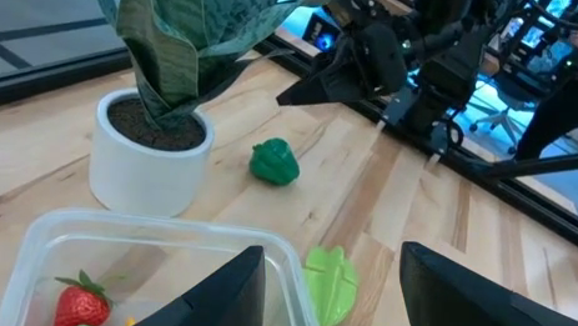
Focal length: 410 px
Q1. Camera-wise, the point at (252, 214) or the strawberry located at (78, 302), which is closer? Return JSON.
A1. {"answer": "strawberry located at (78, 302)"}

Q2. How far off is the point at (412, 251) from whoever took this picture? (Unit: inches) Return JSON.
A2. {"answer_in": 3.9}

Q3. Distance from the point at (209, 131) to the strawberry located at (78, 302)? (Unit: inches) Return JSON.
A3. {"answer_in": 6.8}

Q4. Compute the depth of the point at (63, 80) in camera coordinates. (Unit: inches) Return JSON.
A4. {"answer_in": 17.2}

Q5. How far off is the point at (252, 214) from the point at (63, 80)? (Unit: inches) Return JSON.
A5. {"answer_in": 9.8}

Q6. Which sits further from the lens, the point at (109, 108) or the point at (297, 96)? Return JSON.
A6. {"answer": "point at (297, 96)"}

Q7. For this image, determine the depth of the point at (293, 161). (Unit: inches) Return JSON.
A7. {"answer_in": 17.7}

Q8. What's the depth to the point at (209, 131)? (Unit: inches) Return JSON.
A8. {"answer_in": 14.0}

